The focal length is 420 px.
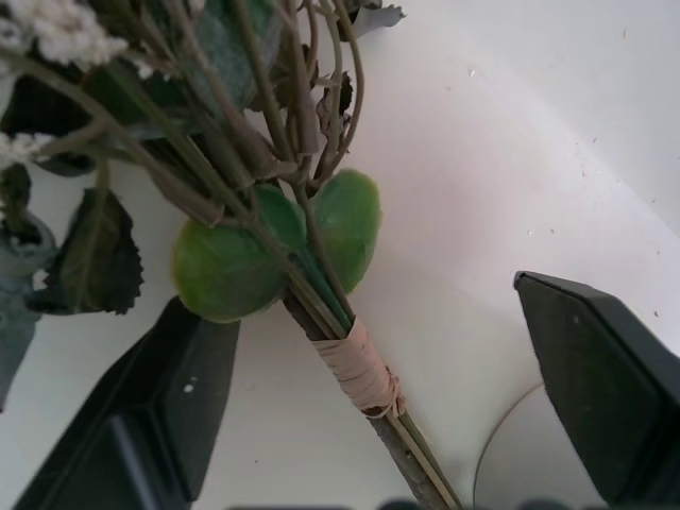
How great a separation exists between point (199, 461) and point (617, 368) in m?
0.073

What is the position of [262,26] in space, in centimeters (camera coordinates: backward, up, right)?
(-6.7, 3.7, -1.2)

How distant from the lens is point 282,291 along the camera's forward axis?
83 millimetres

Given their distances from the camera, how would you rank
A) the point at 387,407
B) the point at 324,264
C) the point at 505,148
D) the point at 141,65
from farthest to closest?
1. the point at 505,148
2. the point at 387,407
3. the point at 324,264
4. the point at 141,65

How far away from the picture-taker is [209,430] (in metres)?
0.079

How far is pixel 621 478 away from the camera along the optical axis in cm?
6.8

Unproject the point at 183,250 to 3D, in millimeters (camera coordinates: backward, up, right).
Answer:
(-73, 1, -27)

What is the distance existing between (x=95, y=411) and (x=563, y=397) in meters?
0.086

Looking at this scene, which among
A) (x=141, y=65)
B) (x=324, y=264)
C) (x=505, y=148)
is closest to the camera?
(x=141, y=65)

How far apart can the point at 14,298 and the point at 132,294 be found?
0.82 inches

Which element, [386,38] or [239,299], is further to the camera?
[386,38]

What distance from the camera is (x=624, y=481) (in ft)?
0.223

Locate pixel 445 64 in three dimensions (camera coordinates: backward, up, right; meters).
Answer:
(-0.128, 0.060, 0.032)

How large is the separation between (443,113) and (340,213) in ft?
0.205

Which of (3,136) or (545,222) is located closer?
(3,136)

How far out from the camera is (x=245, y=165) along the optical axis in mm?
70

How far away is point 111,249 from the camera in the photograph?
7.0 centimetres

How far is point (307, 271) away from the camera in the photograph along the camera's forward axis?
0.083 m

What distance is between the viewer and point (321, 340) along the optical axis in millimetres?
94

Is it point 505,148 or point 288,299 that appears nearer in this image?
point 288,299

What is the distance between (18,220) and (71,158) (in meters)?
0.014

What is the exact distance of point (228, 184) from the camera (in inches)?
2.73
